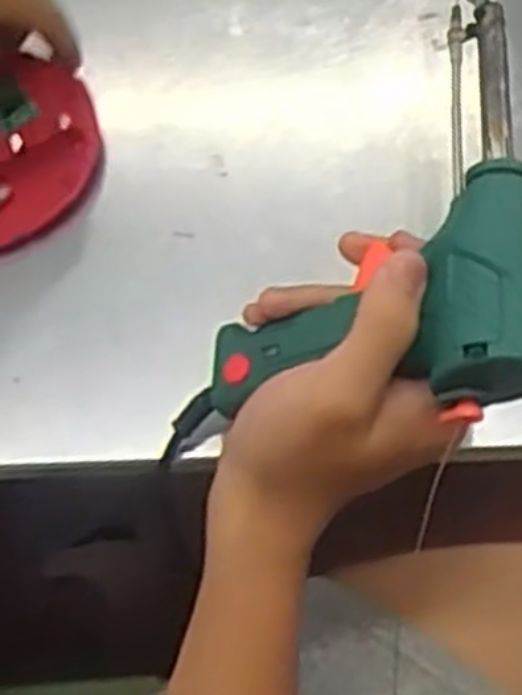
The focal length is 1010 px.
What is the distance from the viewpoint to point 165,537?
3.489 ft

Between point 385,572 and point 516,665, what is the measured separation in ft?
0.260

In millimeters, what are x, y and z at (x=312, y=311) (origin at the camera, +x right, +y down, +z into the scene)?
(21, -15, 416)

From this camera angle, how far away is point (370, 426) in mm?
374

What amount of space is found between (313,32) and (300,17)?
0.012 metres

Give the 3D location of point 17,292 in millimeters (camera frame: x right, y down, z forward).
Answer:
(-112, -27, 490)

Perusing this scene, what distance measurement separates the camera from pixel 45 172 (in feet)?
1.611

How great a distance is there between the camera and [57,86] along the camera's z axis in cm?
52.5

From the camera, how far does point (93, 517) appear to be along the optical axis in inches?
41.00

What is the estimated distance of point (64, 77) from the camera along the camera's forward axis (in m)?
0.525

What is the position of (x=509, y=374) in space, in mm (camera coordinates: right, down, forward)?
(89, 10, 358)

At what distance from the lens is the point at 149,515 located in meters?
1.056

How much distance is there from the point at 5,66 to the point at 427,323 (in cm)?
27.3

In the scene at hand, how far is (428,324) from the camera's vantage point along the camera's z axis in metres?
0.372

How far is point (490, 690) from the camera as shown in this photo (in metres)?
0.512
